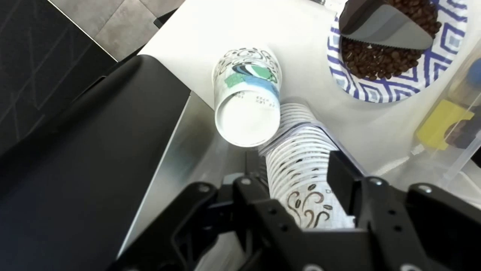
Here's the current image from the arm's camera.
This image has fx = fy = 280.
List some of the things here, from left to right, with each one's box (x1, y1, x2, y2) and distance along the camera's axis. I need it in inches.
- white paper cup: [212, 46, 282, 147], 10.2 in
- patterned paper bowl: [327, 0, 468, 103], 11.9 in
- clear plastic container: [381, 42, 481, 205], 14.1 in

